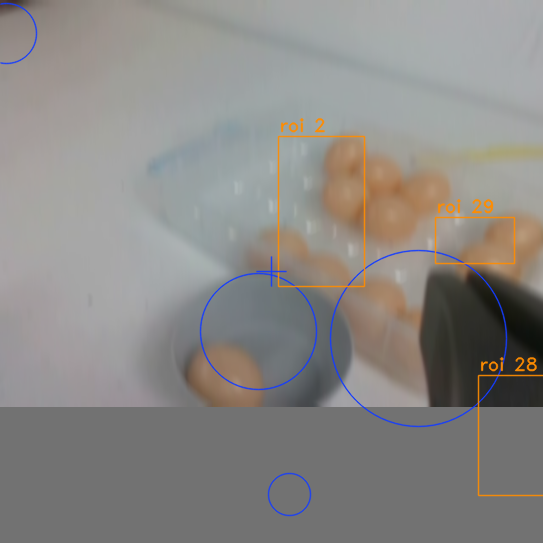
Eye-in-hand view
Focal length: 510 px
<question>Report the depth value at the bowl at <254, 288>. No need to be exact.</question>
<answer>16 inches</answer>
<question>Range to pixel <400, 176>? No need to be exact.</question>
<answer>20 inches</answer>
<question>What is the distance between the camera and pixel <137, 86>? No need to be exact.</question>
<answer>30 inches</answer>
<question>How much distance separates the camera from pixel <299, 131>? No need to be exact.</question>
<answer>25 inches</answer>
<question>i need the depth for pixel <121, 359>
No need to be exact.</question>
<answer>15 inches</answer>
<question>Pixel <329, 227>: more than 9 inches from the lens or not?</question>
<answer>yes</answer>
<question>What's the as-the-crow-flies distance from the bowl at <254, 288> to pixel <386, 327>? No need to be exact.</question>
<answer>4 inches</answer>
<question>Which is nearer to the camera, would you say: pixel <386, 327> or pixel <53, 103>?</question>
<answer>pixel <386, 327></answer>
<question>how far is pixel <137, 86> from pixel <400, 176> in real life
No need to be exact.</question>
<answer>17 inches</answer>
